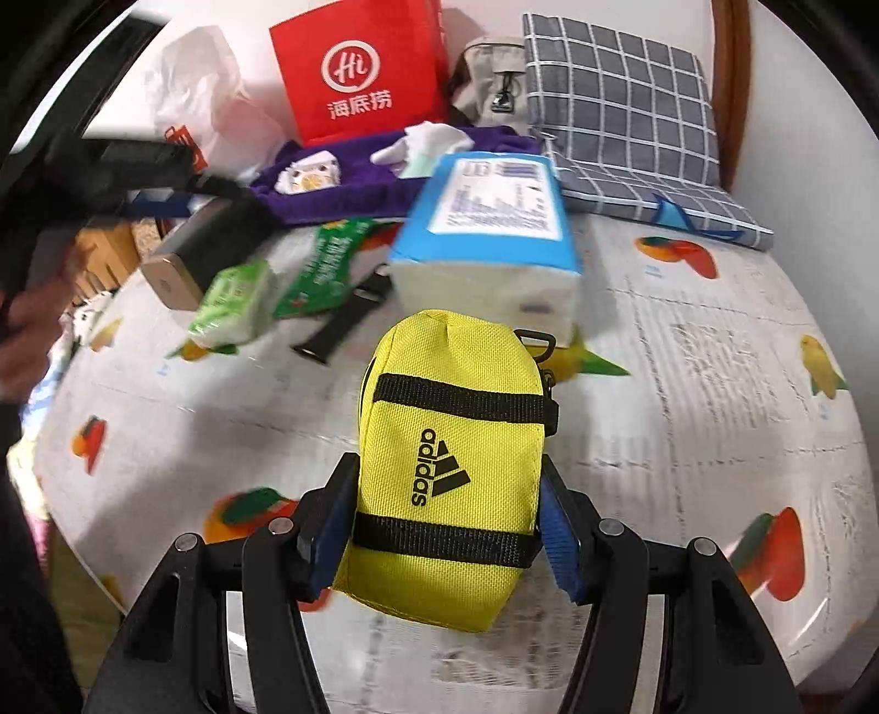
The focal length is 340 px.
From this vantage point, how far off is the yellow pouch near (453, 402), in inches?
4.2
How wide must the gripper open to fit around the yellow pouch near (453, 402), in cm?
5.4
